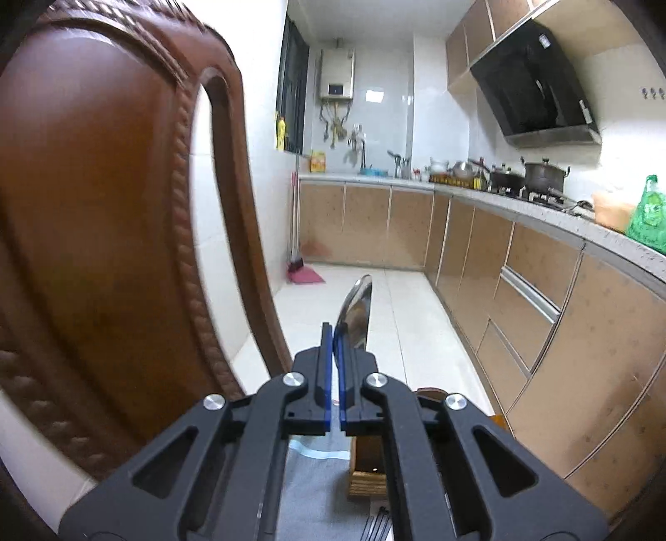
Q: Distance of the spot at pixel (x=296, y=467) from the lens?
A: 30 cm
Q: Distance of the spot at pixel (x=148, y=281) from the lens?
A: 13 cm
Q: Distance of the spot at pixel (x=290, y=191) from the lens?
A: 180 cm
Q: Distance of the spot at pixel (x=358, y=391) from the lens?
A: 8 cm
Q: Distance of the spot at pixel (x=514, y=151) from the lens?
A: 144 cm
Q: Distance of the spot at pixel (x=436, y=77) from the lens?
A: 174 cm
